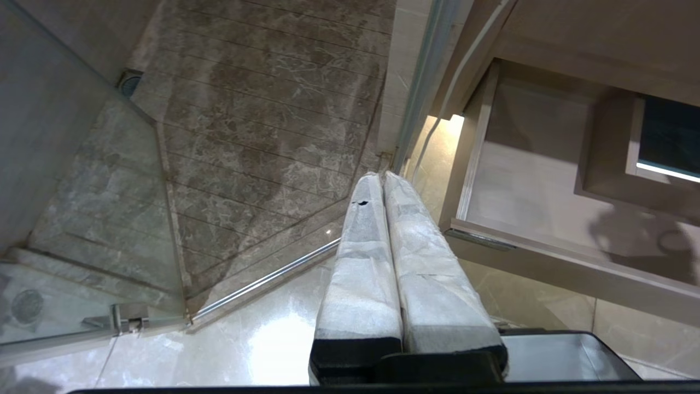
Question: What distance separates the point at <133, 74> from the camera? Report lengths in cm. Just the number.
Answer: 105.0

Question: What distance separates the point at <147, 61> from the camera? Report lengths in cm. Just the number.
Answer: 105.7

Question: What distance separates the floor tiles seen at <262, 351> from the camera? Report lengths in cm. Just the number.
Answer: 84.5

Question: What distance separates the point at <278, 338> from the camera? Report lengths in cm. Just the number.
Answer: 85.5

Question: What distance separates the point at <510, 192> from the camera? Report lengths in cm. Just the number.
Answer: 72.3

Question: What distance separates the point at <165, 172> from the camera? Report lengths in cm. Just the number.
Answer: 96.1

